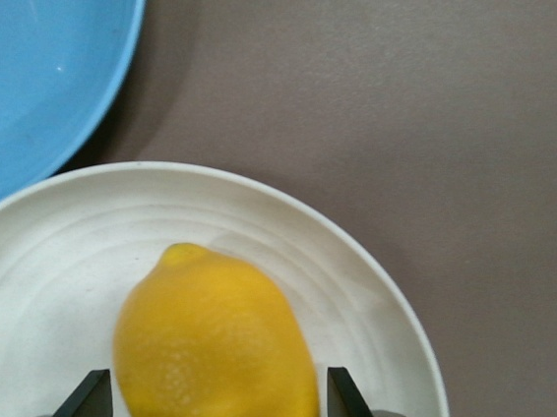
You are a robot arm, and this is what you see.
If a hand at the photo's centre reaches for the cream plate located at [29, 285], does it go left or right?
Left
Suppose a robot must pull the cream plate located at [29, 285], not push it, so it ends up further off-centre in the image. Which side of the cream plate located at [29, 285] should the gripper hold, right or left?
Left
